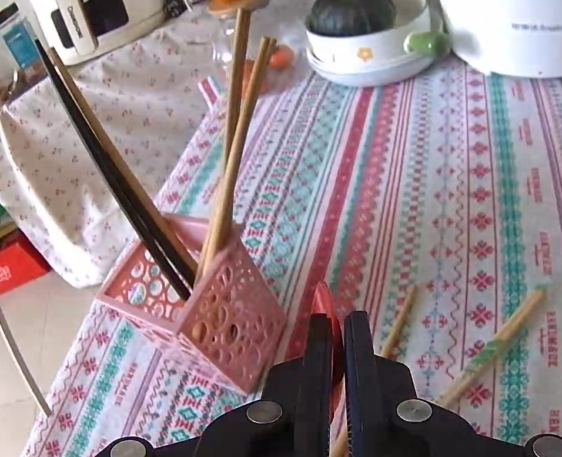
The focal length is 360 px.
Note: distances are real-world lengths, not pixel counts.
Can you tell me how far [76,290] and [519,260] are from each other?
0.910 meters

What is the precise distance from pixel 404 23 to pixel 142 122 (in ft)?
1.600

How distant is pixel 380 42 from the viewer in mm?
427

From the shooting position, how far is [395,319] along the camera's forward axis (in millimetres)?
287

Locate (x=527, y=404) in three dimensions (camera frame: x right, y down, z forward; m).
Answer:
(0.143, 0.108, 0.215)

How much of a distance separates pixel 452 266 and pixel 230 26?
0.398 meters

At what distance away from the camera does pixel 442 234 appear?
32.3cm

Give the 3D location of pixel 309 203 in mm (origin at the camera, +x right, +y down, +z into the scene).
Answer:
(26, -23, 394)

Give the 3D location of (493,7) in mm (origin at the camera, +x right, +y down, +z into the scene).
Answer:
(206, -220, 355)

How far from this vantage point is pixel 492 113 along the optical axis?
1.283 feet

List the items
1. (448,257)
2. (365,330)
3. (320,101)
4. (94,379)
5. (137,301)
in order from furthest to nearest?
(320,101) > (94,379) > (448,257) > (137,301) > (365,330)

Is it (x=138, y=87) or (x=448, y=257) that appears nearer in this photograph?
(x=448, y=257)

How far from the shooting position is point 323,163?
0.425m

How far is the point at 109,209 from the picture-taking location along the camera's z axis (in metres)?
0.749

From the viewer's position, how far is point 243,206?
1.373 feet

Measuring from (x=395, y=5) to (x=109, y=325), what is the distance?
475mm

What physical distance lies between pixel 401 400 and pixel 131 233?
72.3cm

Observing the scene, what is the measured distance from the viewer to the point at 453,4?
0.403 metres

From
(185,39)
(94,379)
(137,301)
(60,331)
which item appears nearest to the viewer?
(137,301)

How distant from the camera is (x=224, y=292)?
0.834ft

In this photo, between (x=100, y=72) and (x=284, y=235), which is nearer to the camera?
(x=284, y=235)

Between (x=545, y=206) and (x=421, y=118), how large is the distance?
16.8cm

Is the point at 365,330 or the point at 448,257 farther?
the point at 448,257
